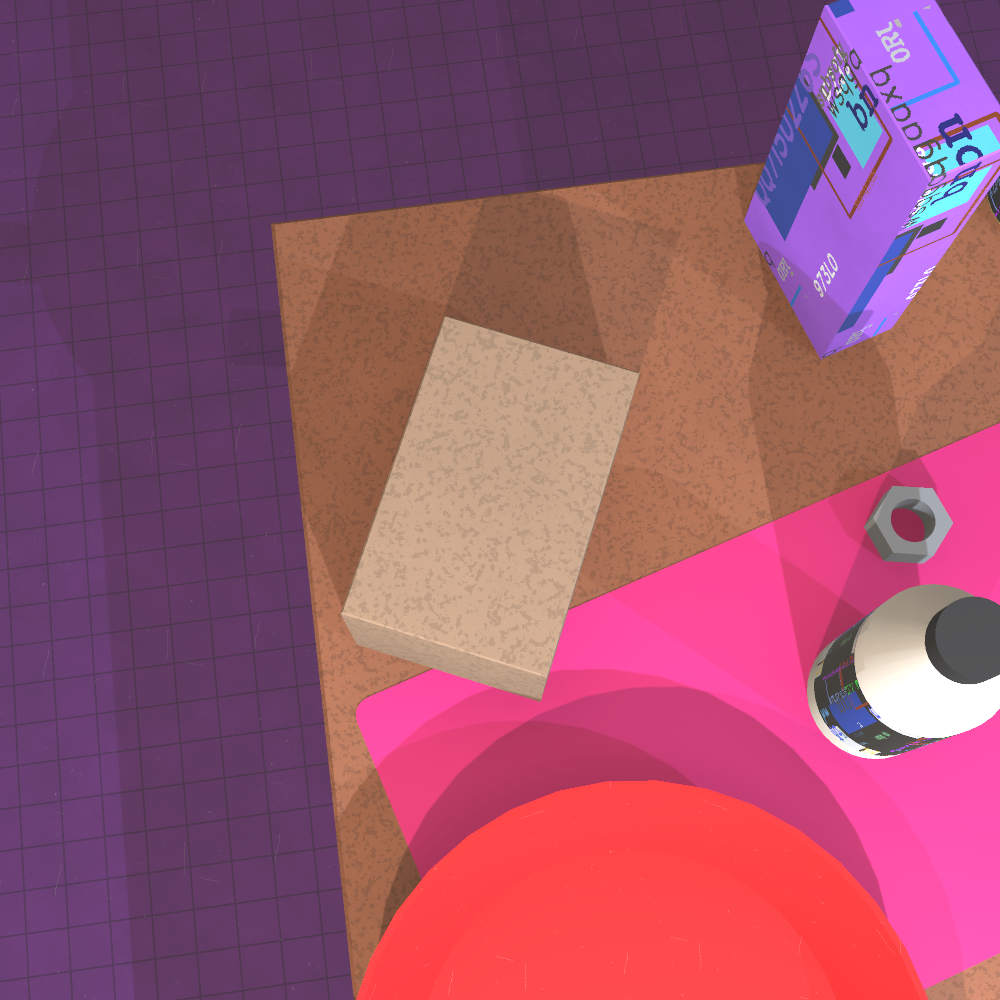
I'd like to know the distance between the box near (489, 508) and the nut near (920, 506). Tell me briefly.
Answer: approx 8.4 in
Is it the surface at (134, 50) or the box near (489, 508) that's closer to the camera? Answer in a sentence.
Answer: The box near (489, 508) is closer.
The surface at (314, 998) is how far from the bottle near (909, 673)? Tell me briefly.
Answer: About 38.0 in.
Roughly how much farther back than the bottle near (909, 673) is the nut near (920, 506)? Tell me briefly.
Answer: Estimated 5.2 in.
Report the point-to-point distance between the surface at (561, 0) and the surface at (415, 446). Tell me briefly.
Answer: Around 46.3 in, point to point.
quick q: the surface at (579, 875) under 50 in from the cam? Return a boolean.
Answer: true
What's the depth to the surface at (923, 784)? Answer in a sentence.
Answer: The depth is 25.3 in.
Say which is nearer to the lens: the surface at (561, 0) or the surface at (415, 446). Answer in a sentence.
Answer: I'd say the surface at (415, 446).
